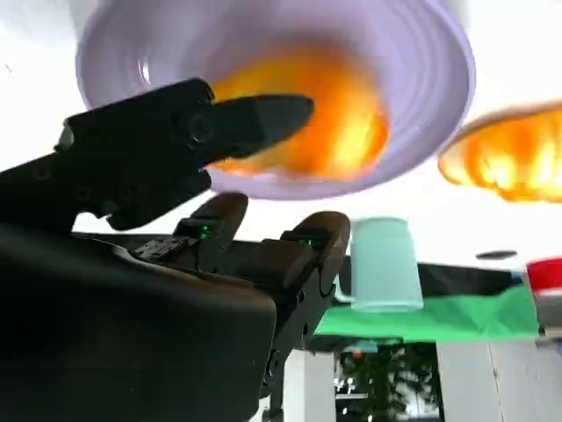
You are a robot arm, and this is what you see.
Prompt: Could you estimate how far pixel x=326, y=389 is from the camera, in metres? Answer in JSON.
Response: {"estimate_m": 2.206}

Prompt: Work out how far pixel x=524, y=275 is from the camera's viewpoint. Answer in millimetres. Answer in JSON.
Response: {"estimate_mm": 867}

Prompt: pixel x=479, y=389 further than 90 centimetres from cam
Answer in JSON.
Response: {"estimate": true}

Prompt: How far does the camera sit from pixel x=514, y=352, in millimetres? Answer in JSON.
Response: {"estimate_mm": 2013}

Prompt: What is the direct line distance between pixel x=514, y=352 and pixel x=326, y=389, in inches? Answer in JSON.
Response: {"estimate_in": 45.2}

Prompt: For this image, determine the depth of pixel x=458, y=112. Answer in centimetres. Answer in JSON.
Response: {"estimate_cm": 17.3}

